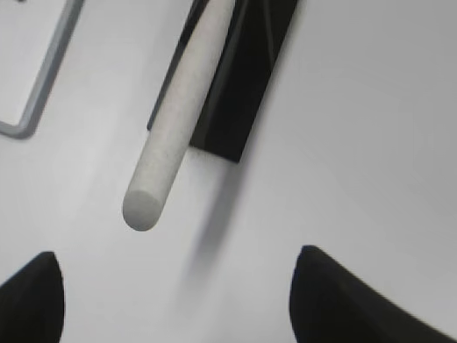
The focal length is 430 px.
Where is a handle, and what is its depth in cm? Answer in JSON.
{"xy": [175, 122], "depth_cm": 19.2}
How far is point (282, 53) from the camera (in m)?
0.35
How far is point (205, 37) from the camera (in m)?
0.20
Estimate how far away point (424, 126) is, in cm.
34.0
